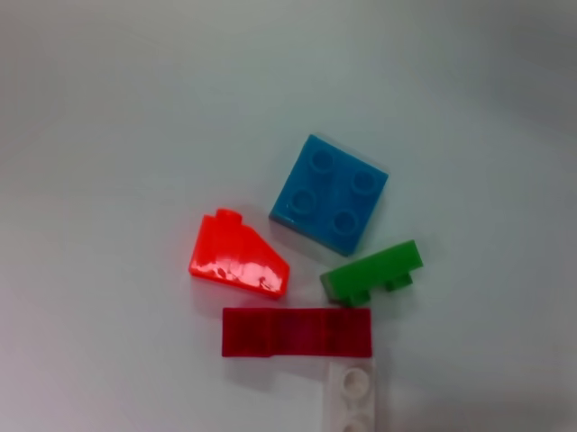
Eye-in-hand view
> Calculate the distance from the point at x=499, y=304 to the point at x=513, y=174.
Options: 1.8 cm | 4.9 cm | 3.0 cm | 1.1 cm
4.9 cm
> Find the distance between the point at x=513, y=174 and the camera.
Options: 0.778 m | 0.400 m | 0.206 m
0.206 m
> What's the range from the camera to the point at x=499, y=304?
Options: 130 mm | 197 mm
197 mm
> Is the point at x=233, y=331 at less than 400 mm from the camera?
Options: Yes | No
Yes
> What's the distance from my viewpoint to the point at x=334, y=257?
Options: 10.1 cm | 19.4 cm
19.4 cm
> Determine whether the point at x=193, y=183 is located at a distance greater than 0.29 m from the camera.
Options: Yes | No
No
